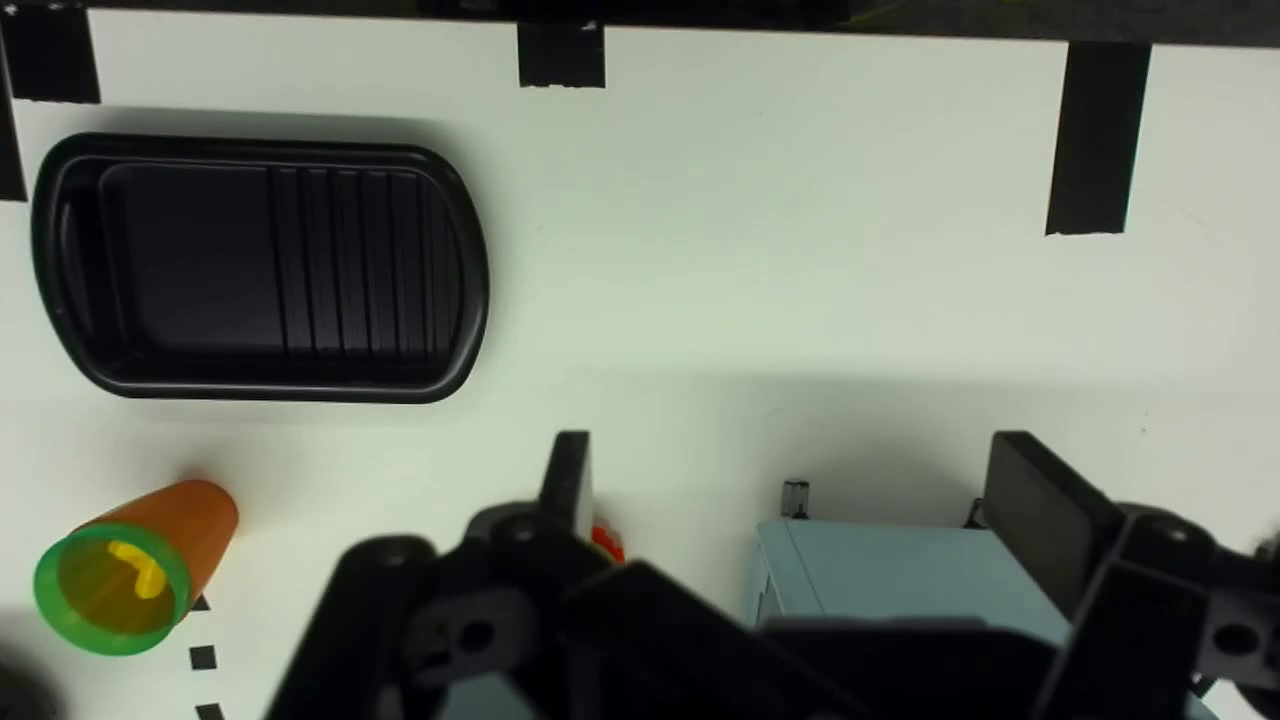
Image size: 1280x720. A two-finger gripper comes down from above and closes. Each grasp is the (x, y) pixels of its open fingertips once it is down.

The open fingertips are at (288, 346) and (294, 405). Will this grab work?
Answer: Yes

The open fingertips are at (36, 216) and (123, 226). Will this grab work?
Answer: Yes

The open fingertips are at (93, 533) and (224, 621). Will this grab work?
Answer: No

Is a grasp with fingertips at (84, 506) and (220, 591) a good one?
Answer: Yes

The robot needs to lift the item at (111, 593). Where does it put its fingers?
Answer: [[79, 512], [200, 614]]

